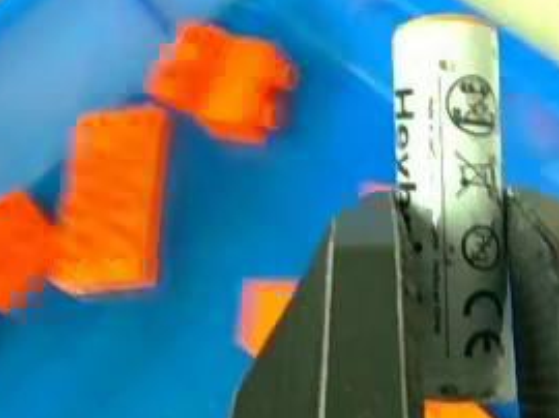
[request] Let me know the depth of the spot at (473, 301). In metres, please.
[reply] 0.094 m
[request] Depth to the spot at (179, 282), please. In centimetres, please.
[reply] 25.1 cm
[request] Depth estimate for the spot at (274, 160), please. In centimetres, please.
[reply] 25.7 cm
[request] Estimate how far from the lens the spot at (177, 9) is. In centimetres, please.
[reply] 28.6 cm
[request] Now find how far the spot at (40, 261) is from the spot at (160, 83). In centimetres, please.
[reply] 7.1 cm
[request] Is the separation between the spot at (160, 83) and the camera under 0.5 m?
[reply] Yep
